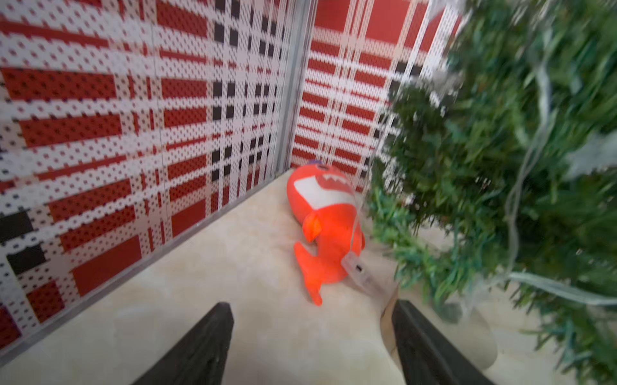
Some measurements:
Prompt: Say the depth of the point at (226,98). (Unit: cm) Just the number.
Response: 34.9

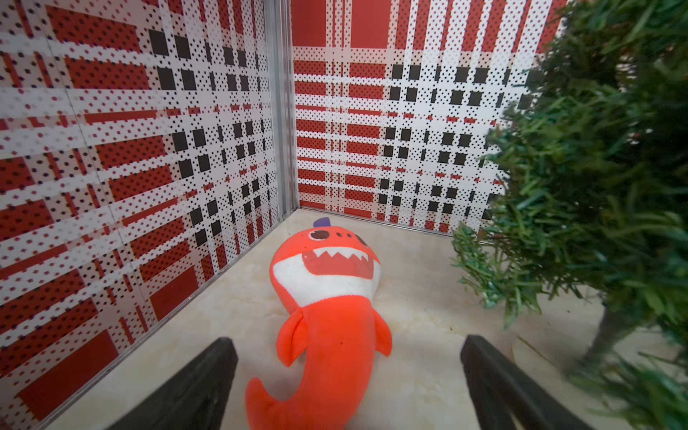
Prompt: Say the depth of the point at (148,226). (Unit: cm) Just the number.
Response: 29.4

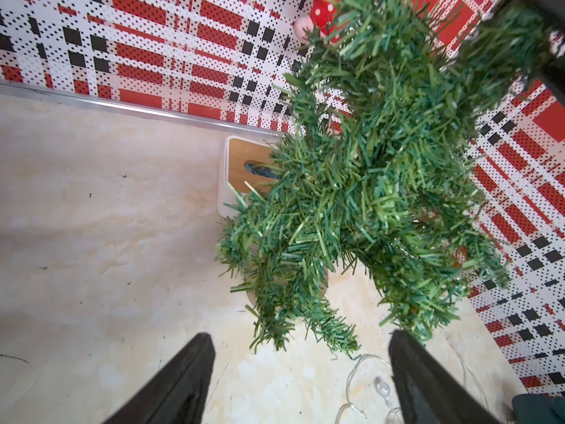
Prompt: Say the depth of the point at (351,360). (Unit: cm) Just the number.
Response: 33.3

